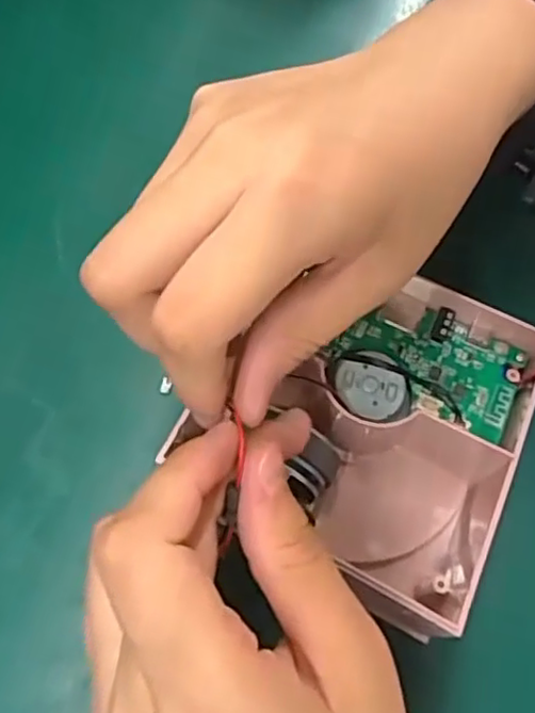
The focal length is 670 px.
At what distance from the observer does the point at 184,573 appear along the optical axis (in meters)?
0.145

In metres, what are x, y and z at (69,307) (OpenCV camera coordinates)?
(-0.089, -0.026, 0.297)

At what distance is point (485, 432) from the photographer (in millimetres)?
237

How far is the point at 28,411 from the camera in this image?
0.269m

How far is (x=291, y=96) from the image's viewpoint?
159 millimetres

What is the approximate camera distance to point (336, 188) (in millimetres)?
142

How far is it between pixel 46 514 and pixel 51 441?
26mm

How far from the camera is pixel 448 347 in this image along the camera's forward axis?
9.73 inches

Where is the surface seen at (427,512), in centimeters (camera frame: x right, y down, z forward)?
(5.6, 5.0, 25.5)

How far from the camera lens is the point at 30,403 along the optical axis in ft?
0.887

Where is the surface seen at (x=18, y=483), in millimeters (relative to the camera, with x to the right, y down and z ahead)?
(-93, 42, 259)

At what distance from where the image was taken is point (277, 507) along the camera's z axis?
0.560ft

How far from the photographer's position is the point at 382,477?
0.259 metres
